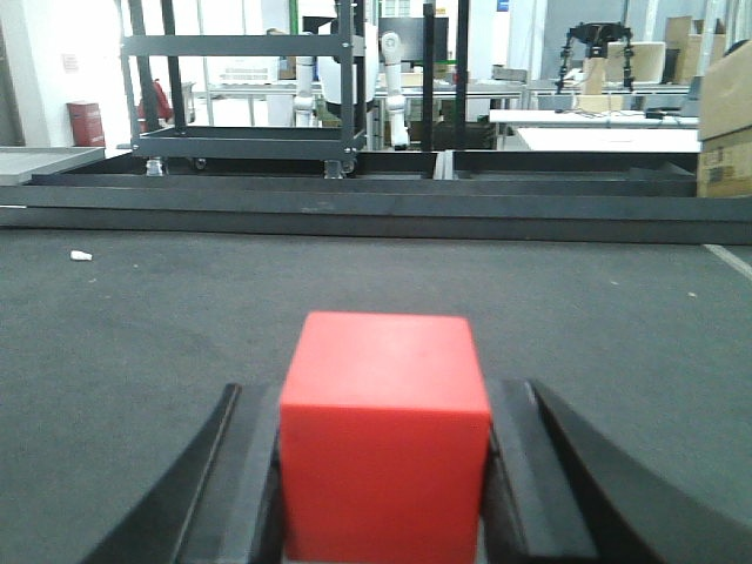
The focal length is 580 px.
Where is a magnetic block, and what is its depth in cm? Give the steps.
Pixel: (387, 436)
Endpoints: (278, 435), (489, 442)
Apparent size = √((489 - 278)² + (442 - 435)²) = 211 px
True size ≈ 3.3 cm
Depth = focal length · true size / apparent size = 580 · 3.3 / 211 = 9.1 cm
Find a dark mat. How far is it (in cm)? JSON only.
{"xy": [588, 306], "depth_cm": 72.9}
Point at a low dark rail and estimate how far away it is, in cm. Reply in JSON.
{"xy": [376, 212], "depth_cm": 98.2}
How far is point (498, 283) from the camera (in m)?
0.803
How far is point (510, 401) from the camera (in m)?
0.100
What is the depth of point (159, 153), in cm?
170.1
